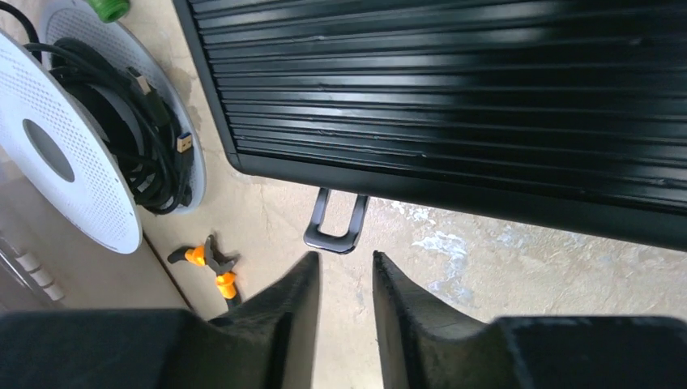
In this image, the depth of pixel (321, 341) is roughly 356 millimeters.
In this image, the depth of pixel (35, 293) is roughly 344 millimeters.
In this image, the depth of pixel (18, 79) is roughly 223 millimeters.
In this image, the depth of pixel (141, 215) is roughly 416 millimeters.
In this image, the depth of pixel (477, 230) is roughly 189 millimeters.
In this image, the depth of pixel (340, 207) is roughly 234 millimeters.
